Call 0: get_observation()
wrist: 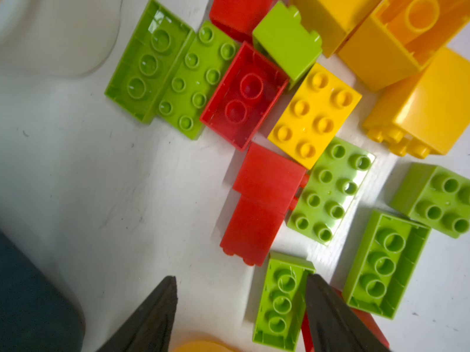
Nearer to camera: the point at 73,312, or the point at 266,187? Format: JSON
{"answer": "point at 266,187"}
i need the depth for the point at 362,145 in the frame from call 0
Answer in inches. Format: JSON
{"answer_in": 5.0}
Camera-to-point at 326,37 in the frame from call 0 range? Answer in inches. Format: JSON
{"answer_in": 4.2}
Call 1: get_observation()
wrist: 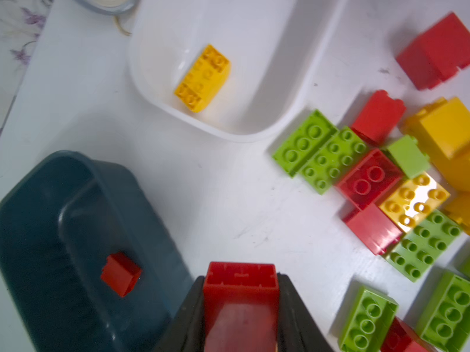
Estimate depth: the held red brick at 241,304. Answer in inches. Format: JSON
{"answer_in": 3.2}
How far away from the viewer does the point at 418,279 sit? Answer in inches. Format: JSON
{"answer_in": 7.4}
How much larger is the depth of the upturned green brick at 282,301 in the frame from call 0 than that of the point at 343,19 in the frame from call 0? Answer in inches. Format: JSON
{"answer_in": 2.2}
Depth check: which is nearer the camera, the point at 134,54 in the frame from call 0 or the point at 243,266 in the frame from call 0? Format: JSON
{"answer": "point at 134,54 in the frame from call 0"}
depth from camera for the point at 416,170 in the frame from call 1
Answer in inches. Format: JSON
{"answer_in": 6.2}
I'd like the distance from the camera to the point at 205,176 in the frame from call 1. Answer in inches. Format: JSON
{"answer_in": 9.4}
